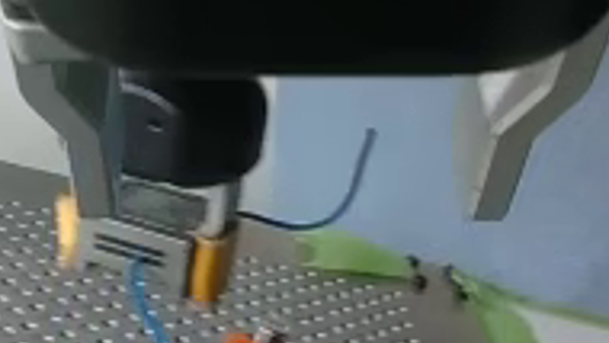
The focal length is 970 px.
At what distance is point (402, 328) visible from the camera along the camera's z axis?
614 millimetres

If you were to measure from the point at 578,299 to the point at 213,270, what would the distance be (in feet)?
1.599

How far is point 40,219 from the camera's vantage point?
612 millimetres

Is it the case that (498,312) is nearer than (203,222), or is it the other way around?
(203,222)

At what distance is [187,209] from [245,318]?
0.236m

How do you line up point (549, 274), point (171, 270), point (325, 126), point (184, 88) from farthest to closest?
point (325, 126)
point (549, 274)
point (171, 270)
point (184, 88)

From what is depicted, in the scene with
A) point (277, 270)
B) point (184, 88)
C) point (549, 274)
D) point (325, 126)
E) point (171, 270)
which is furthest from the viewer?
point (325, 126)

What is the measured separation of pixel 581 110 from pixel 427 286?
41.9cm

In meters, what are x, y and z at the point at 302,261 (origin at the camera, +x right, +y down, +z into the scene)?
(-0.001, 0.061, 0.663)

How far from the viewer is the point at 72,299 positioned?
0.531 m

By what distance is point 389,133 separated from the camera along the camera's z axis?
3.069 ft

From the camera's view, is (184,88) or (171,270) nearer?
(184,88)

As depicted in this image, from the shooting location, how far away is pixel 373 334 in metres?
0.597

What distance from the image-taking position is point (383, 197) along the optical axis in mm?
836

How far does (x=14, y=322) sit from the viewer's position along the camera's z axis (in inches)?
19.42

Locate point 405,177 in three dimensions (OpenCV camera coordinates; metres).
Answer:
(0.088, 0.006, 0.869)

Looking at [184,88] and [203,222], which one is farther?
[203,222]

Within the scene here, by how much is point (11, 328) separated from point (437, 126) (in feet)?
1.850

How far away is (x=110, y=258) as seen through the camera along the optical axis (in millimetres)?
350

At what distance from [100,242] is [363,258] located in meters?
0.357

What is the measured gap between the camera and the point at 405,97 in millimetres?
1001

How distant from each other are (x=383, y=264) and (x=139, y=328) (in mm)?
219

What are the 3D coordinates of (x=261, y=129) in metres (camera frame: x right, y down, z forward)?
(-0.015, -0.014, 0.335)
